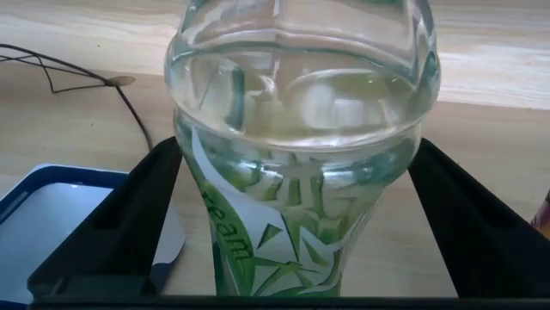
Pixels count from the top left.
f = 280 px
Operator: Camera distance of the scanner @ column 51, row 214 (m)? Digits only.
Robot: 0.160
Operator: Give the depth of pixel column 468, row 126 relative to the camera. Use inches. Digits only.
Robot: 14.6
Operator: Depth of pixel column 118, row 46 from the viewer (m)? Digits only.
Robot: 0.485
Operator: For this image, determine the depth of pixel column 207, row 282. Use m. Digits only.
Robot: 0.199
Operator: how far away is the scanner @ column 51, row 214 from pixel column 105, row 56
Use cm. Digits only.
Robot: 44.0
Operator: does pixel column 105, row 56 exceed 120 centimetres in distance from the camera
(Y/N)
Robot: N
